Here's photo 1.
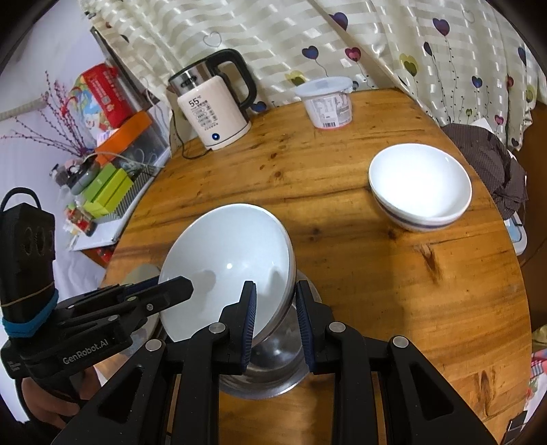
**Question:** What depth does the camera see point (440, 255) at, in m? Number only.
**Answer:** 0.17

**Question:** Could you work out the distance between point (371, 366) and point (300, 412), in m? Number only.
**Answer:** 0.13

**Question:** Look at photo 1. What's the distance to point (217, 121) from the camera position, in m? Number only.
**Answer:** 0.45

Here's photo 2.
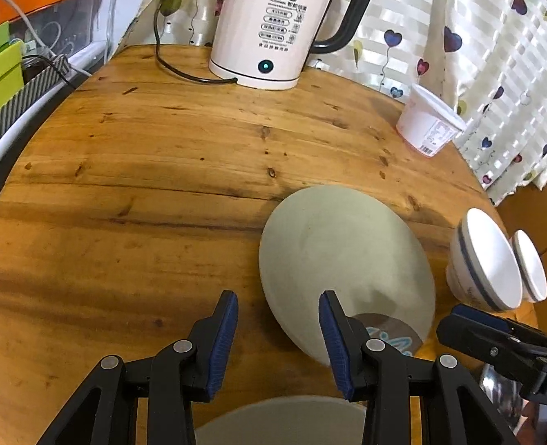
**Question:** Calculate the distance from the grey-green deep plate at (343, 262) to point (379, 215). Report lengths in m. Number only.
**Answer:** 0.06

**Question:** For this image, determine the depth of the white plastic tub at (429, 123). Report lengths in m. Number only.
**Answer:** 0.31

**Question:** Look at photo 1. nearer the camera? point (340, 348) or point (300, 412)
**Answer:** point (340, 348)

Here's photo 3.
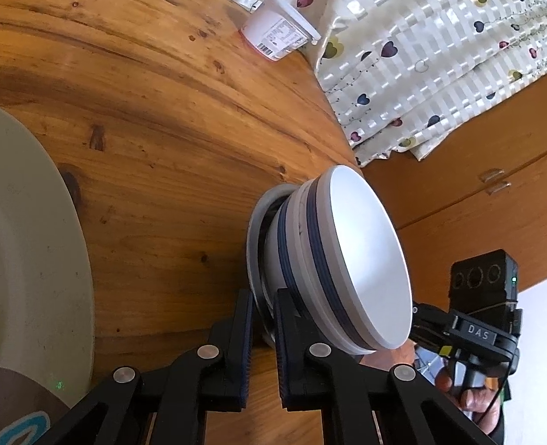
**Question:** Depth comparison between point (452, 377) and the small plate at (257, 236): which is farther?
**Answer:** point (452, 377)

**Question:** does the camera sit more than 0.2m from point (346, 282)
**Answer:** No.

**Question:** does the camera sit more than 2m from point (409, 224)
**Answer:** No.

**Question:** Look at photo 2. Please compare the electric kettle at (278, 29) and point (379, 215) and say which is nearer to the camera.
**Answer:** point (379, 215)

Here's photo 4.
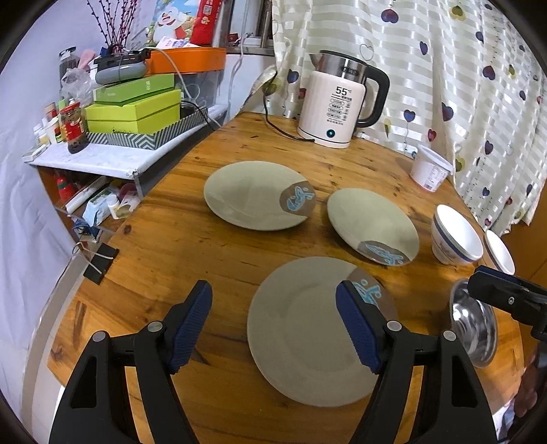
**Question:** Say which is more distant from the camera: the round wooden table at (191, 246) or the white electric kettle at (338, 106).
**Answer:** white electric kettle

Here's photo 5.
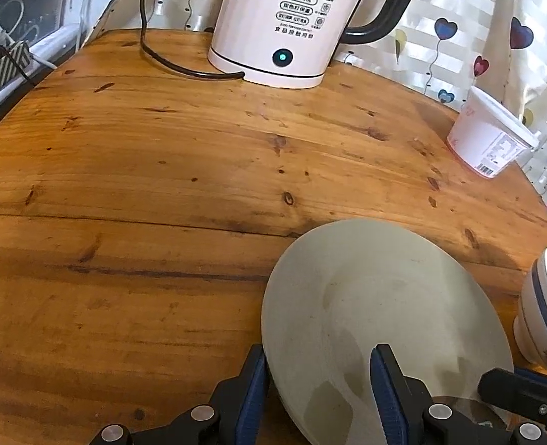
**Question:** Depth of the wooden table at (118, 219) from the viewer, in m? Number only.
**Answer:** 0.16

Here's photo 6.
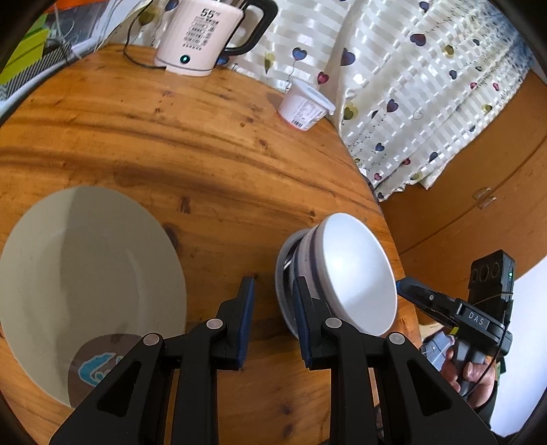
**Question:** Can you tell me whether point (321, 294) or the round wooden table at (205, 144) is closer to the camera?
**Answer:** point (321, 294)

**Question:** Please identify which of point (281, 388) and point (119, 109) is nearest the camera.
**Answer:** point (281, 388)

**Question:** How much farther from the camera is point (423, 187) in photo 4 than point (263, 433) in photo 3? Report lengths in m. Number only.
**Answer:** 0.30

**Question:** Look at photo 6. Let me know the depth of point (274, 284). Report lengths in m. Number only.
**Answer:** 0.20

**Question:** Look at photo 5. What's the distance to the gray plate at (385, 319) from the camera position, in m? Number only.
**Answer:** 0.15

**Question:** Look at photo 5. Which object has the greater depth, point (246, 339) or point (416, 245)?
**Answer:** point (416, 245)

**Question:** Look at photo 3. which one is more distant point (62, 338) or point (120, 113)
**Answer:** point (120, 113)

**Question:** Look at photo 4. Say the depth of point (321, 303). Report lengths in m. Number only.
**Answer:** 0.19

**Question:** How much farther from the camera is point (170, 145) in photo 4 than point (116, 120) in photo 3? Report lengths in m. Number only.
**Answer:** 0.26

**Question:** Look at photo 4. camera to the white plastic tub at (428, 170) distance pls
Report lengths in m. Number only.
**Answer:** 0.39

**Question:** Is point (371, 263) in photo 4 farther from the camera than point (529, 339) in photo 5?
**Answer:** Yes.

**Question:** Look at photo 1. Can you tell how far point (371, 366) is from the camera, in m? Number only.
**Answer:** 0.06

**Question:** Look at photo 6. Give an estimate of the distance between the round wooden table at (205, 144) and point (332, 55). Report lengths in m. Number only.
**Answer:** 0.57

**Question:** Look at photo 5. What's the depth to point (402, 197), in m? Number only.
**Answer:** 0.25

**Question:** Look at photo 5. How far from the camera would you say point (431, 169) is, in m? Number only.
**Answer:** 0.30

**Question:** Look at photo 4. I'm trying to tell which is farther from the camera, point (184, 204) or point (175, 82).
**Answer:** point (175, 82)

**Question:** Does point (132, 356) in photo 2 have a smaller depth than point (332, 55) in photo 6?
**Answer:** Yes.

